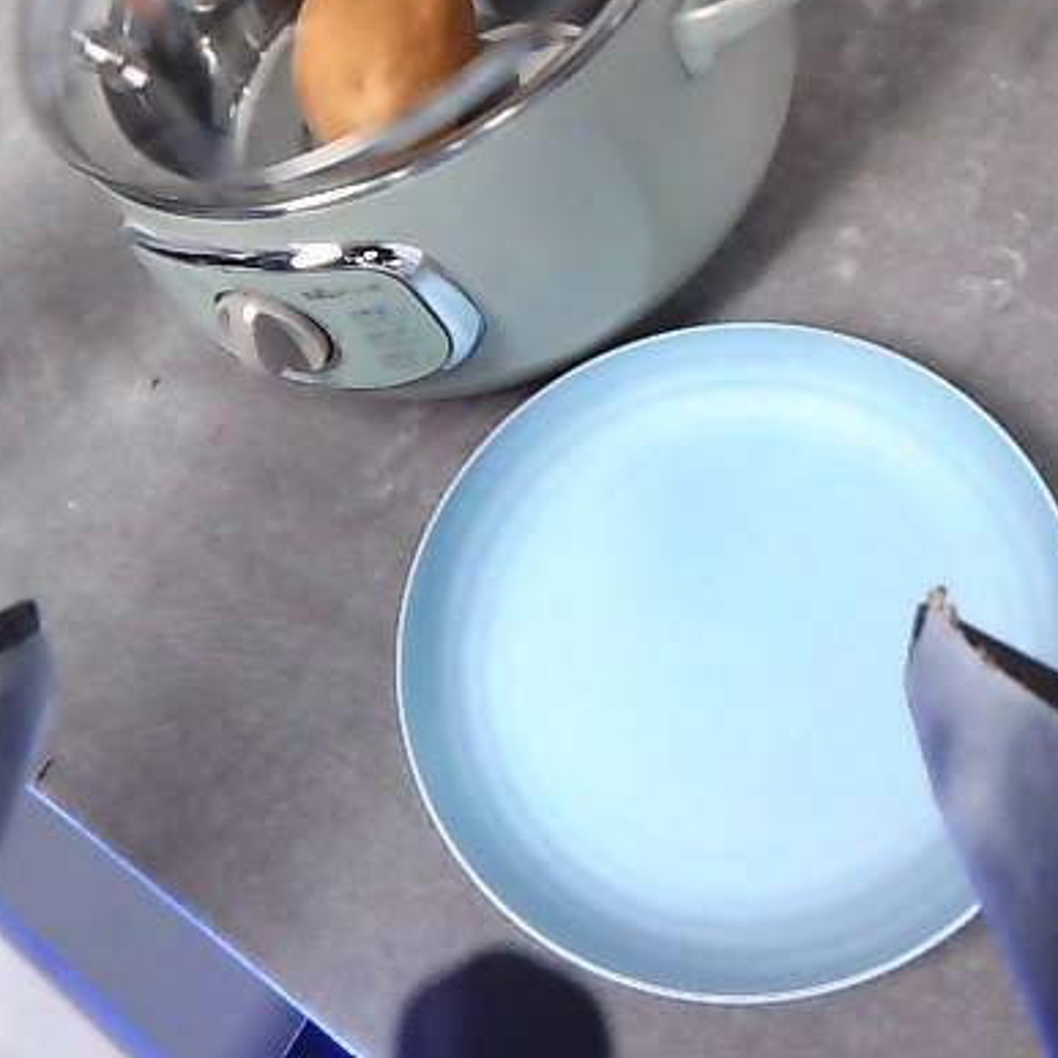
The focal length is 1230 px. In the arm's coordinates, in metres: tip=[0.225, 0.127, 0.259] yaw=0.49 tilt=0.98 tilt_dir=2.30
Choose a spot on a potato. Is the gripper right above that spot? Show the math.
Potato: at (381, 23)
Going straight down, the gripper lands at: (771, 966)
Error right in the image: about -0.082 m
Error up in the image: about 0.276 m
Image right, in the arm's axes = (cos(yaw), sin(yaw)) = (cos(0.49), sin(0.49)) = (0.882, 0.471)
Image up, in the arm's axes = (-sin(yaw), cos(yaw)) = (-0.471, 0.882)
Move = error right * image right + error up * image up = -0.082 * (0.882, 0.471) + 0.276 * (-0.471, 0.882) = (-0.202, 0.205) m
New position = tip + move = (0.225, 0.127) + (-0.202, 0.205) = (0.023, 0.332) m
Length of the move = sqrt((-0.202)^2 + 0.205^2) = 0.288 m
Lined up (within 0.02 m)? 0.288 >= 0.02, so no
